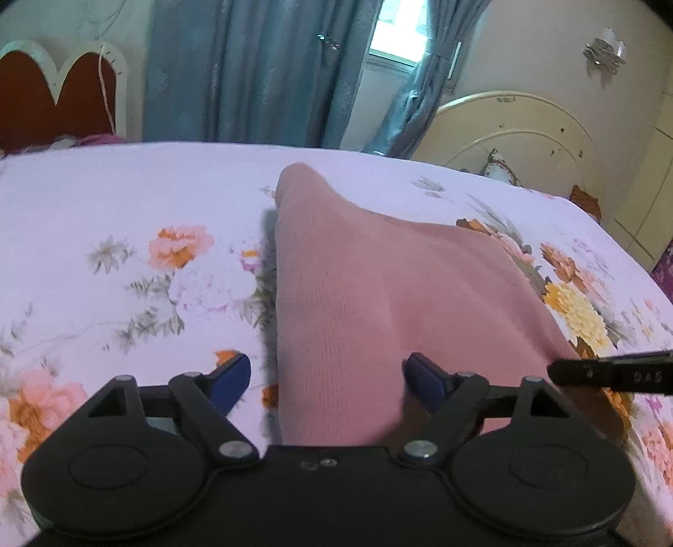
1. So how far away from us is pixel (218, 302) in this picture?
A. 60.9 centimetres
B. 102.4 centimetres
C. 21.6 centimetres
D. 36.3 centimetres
C. 21.6 centimetres
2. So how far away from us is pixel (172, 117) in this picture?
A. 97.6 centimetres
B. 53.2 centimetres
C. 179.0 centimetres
A. 97.6 centimetres
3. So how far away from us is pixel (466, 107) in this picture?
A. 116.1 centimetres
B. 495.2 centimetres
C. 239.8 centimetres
A. 116.1 centimetres
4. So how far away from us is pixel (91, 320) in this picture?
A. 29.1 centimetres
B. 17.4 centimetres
B. 17.4 centimetres
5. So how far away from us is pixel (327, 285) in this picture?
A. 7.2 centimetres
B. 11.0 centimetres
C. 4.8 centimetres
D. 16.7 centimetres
D. 16.7 centimetres
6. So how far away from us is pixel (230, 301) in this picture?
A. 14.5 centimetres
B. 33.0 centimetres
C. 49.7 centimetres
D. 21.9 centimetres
D. 21.9 centimetres
